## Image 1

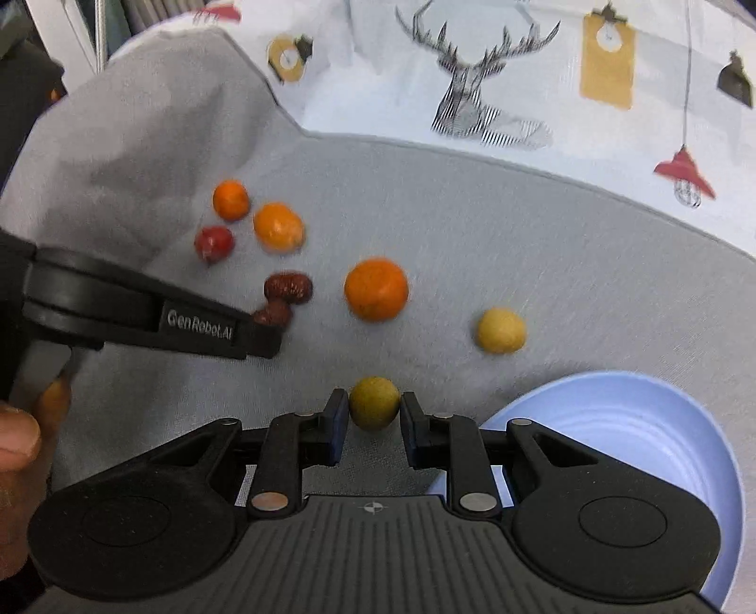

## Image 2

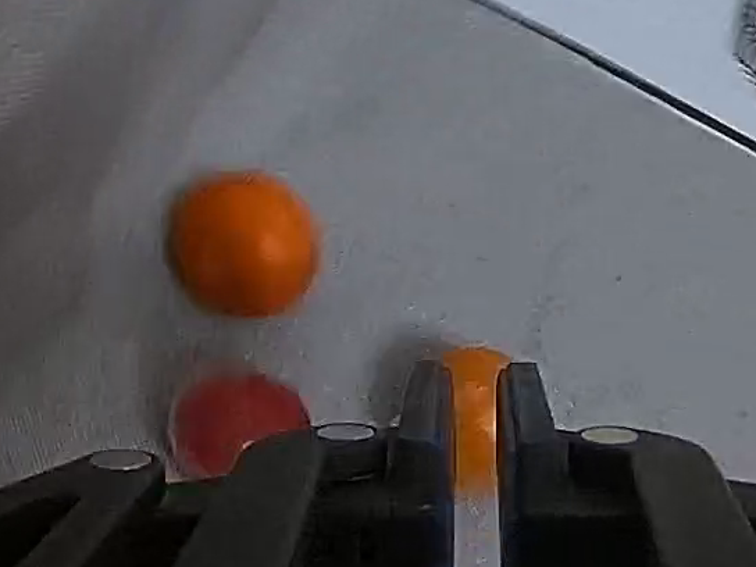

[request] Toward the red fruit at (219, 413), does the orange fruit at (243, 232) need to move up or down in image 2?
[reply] Down.
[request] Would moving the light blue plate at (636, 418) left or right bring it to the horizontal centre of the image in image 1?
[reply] Left.
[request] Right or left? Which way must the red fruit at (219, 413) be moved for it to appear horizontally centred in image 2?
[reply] Right.
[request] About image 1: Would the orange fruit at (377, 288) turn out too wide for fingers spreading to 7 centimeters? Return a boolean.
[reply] False
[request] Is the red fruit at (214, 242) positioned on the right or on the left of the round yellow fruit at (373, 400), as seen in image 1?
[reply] Left.
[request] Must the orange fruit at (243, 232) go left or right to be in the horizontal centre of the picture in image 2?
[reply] Right.
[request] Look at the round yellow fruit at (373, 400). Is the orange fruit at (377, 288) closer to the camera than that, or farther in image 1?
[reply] Farther.
